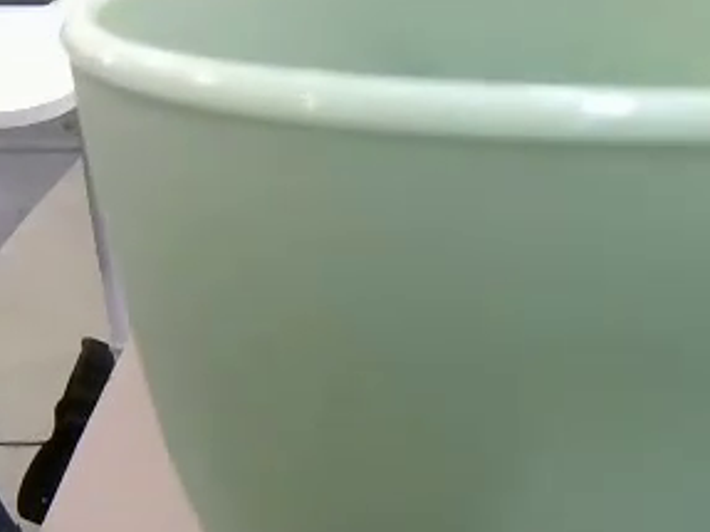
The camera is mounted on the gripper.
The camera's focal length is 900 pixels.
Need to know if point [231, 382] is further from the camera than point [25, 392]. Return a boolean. false
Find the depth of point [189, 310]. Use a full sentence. From the look of it, point [189, 310] is 2.4 inches from the camera.
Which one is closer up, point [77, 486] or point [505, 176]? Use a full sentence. Looking at point [77, 486] and point [505, 176], what sits nearer the lens is point [505, 176].
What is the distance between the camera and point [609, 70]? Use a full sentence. Point [609, 70] appears at a camera distance of 4.2 inches.
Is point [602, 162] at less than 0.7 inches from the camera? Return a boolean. false
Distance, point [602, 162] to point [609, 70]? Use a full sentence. The vector from point [602, 162] to point [609, 70] has a length of 2.5 inches.
